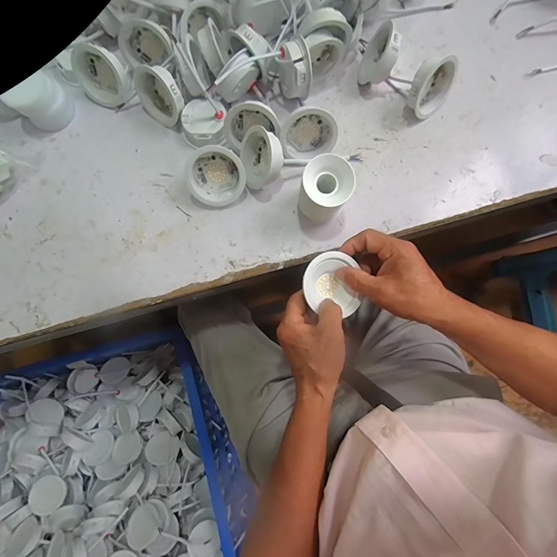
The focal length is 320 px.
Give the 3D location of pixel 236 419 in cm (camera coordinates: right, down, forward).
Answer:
(-6.4, 21.4, 48.3)

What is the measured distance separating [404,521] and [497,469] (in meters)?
0.085

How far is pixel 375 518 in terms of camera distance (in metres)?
0.265

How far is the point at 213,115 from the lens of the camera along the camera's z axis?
422mm

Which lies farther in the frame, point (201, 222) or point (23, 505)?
point (23, 505)

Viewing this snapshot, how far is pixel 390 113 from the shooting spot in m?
0.440

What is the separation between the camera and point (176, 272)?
40.5 centimetres

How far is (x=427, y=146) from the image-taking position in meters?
0.430

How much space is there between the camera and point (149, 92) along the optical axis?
1.411 feet

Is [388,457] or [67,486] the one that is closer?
[388,457]

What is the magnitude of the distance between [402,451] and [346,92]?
1.470ft

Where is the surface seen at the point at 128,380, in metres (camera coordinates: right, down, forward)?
(-0.370, 0.252, 0.785)

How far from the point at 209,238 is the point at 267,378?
0.226m

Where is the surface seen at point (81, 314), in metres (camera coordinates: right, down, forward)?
(-0.247, 0.045, 0.398)

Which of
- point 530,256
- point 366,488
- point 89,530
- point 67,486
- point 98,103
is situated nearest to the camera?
point 366,488

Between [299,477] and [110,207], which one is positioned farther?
[110,207]

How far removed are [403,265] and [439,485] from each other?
0.622ft

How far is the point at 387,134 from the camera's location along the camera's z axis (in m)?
0.434

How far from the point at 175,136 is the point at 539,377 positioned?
0.512 meters

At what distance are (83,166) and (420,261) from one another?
1.476 feet

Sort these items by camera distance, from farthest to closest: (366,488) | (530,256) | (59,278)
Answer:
(530,256), (59,278), (366,488)

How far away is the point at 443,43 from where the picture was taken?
1.522 feet

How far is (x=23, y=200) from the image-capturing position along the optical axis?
430 mm
